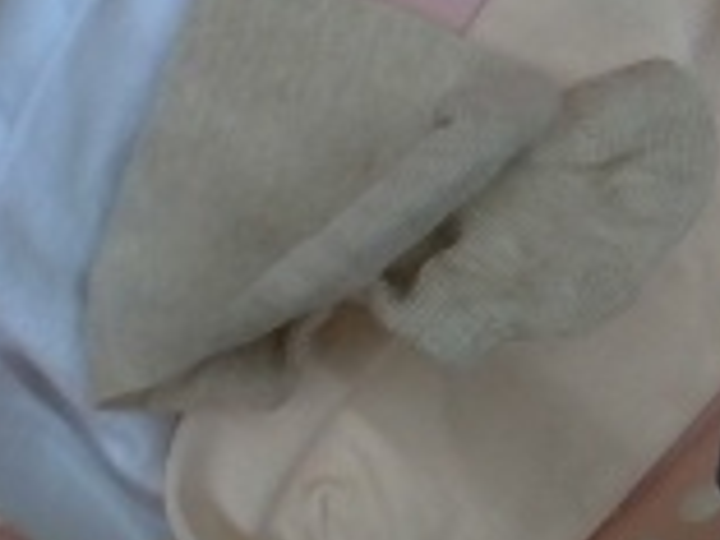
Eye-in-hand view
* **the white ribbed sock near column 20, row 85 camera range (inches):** 6.6
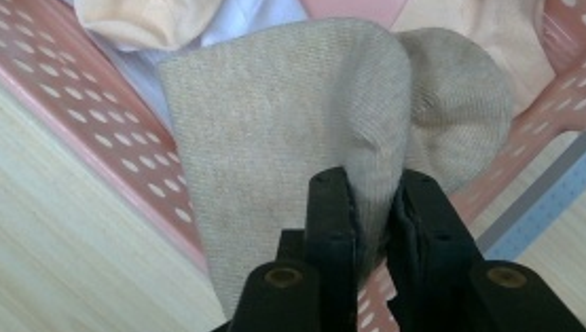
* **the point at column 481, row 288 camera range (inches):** 2.5
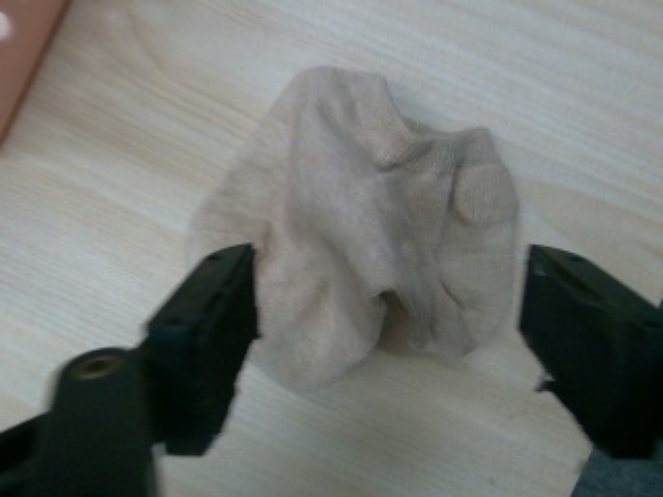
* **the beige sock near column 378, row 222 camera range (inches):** 5.1
